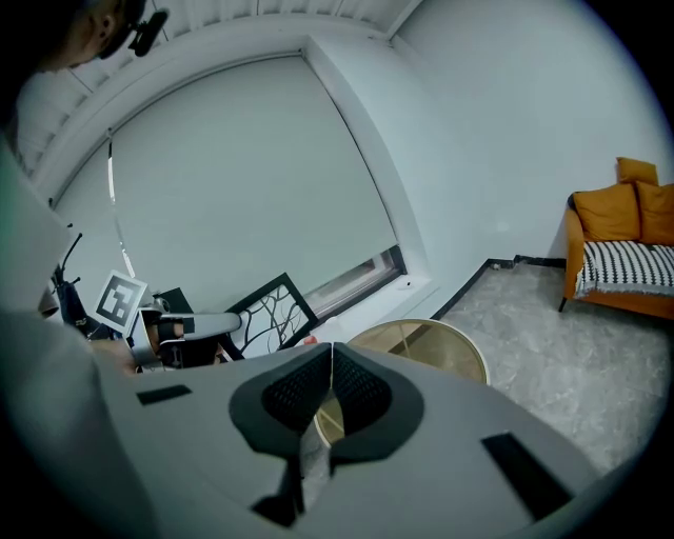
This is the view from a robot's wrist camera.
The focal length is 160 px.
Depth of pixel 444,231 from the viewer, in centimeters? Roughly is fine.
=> 97
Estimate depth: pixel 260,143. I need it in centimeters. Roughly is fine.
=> 75
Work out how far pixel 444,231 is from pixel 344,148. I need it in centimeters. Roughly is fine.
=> 88
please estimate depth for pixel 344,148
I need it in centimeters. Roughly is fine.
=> 91
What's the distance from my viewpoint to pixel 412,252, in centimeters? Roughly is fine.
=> 103
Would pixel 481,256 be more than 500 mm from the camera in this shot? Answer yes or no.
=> yes
